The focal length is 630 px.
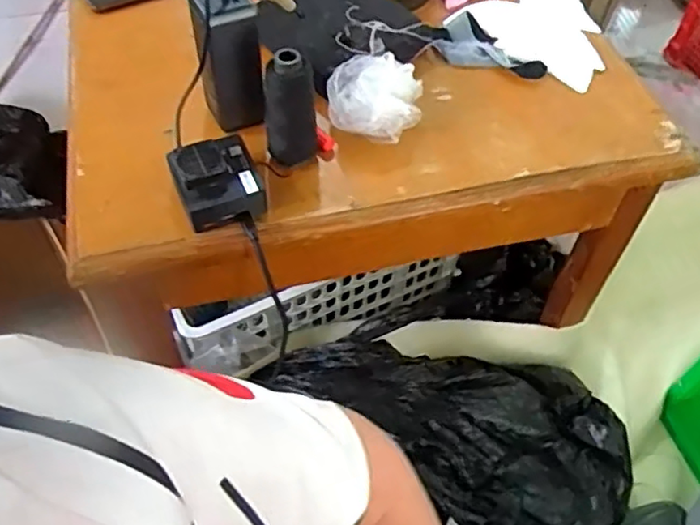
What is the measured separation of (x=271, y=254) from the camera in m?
0.588

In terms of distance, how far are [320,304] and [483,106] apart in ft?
1.386

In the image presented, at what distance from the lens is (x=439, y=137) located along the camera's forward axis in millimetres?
647

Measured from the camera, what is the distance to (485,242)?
2.254 ft

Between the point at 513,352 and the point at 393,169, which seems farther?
the point at 513,352

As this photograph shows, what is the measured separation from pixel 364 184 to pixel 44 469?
0.443m

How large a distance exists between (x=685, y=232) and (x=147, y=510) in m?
1.242

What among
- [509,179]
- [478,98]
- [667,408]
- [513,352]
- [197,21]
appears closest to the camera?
[197,21]

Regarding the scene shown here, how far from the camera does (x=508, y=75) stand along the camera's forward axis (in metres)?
0.703

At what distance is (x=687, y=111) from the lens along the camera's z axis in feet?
4.664

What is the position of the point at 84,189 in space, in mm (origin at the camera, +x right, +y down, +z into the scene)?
(-257, -70, 613)

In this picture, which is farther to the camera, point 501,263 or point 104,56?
point 501,263

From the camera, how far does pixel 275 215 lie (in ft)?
1.912

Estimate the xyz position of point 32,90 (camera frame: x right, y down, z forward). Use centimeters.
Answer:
(-85.0, -46.1, 169.9)

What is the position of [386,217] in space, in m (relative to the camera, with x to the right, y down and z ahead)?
(0.034, -0.042, 0.593)

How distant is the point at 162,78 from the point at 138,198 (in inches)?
6.76

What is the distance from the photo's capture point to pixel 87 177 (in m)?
0.619

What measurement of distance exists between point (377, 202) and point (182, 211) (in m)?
0.179

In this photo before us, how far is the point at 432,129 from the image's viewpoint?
65.4 centimetres

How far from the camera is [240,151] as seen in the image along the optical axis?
1.904 ft

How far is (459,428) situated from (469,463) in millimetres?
53

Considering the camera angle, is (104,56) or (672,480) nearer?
(104,56)

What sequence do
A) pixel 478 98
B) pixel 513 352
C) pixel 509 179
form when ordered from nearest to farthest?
1. pixel 509 179
2. pixel 478 98
3. pixel 513 352
